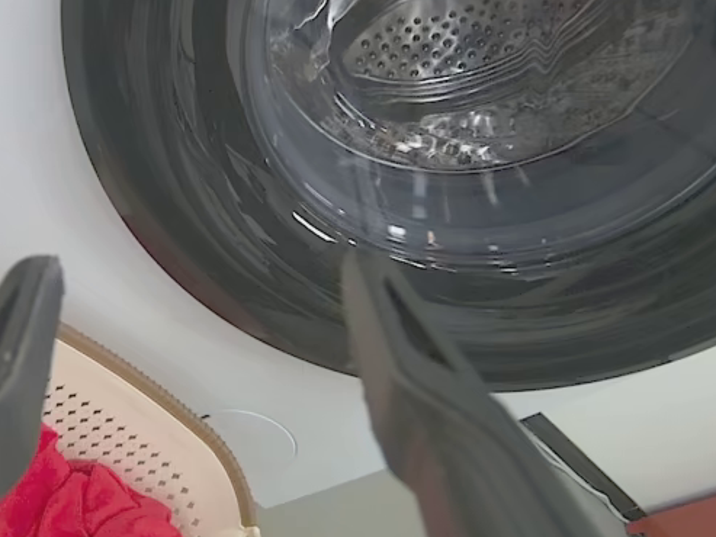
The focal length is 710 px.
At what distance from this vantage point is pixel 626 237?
54.1 centimetres

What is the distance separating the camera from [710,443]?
1.696 metres

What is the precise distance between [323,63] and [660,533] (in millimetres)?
1740

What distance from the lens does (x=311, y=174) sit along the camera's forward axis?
0.521 metres

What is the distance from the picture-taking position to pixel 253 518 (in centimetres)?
62.3

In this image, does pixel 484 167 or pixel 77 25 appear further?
pixel 484 167

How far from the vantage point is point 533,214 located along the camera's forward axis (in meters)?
0.555

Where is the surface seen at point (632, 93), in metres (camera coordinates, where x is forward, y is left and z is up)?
(0.502, -0.175, 0.116)

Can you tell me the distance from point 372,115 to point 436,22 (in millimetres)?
76

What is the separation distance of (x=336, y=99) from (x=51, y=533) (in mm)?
392

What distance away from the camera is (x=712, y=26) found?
460 millimetres

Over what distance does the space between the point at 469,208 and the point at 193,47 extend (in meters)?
0.242

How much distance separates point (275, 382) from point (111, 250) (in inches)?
7.71

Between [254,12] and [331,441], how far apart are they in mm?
429

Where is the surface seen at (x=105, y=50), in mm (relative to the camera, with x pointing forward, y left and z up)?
(406, 151, 132)

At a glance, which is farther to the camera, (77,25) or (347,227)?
(347,227)

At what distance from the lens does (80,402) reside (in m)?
0.577

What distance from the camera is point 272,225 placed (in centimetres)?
52.0

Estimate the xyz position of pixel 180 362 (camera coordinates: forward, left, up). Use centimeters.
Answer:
(62.7, 15.8, -8.4)

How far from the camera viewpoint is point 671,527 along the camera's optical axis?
1.862m
